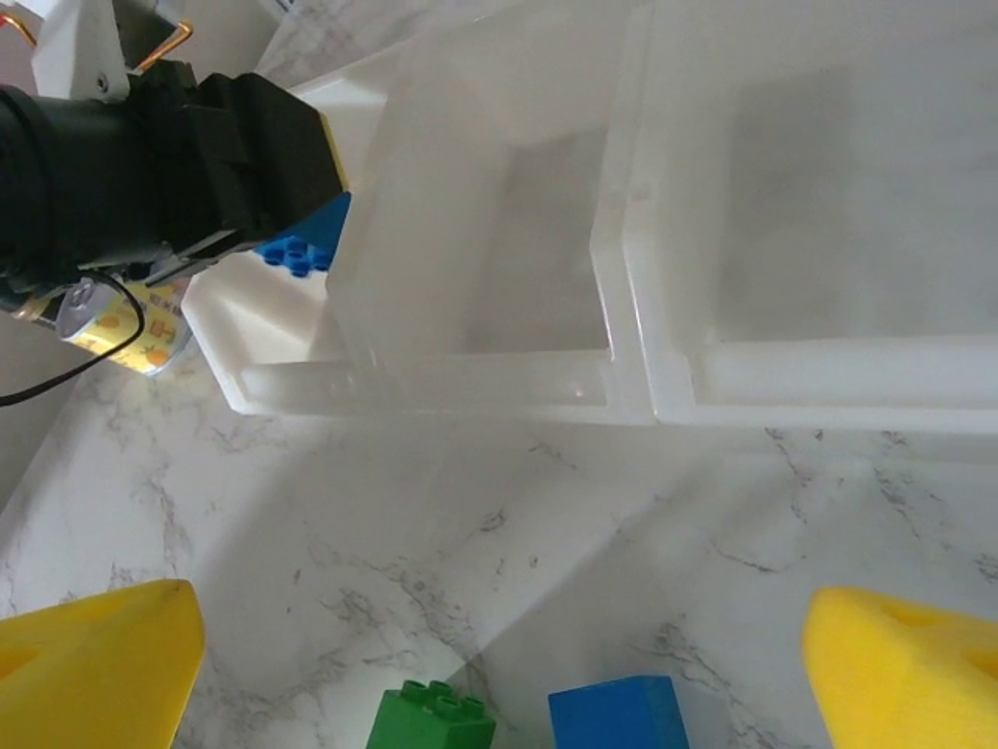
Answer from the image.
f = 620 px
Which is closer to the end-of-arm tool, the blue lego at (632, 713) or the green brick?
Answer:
the blue lego
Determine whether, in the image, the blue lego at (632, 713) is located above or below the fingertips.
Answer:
below
